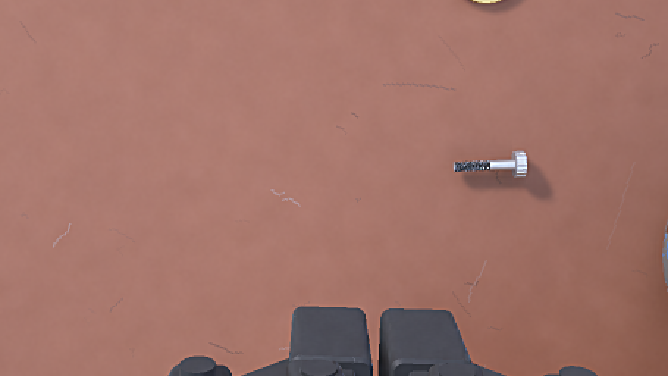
Compute the depth of the bolt located at (511, 163) in camera coordinates. No need to be exact. -> approximately 216 mm
Can you estimate how far the point at (403, 47) is from the bolt located at (511, 163)? No need to be exact. -> approximately 42 mm
So is the point at (234, 46) further from the camera than 400 mm, would you say? True or false? -> false
Distance, the point at (291, 134) to the point at (62, 266)? No need to be exact. -> approximately 74 mm
I'd like the distance from the camera to the point at (62, 266). No need to be exact. -> approximately 223 mm
Give the depth of the point at (291, 134) relative to the camera. No need to be exact. -> approximately 218 mm
